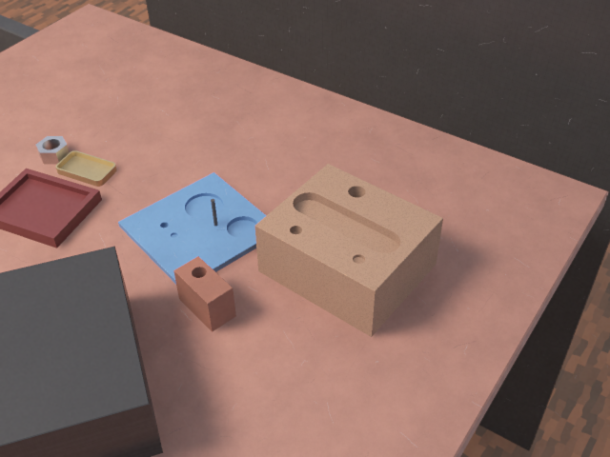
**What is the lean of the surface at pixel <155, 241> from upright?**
90°

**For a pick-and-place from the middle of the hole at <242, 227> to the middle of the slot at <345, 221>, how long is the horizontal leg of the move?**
141 millimeters

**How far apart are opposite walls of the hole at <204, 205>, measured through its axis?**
50 millimeters

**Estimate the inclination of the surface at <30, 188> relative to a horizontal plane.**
0°

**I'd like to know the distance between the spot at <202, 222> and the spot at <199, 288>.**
154 millimeters

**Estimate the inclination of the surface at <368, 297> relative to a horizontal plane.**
90°

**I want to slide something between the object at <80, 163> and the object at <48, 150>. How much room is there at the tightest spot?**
5 millimeters

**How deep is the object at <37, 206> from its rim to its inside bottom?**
9 millimeters

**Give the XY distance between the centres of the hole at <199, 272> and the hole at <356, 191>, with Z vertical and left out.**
208 millimeters

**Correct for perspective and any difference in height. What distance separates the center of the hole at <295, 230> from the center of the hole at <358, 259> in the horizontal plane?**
83 millimeters

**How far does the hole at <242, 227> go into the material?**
7 millimeters

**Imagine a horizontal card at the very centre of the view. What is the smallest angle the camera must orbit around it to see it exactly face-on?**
46°

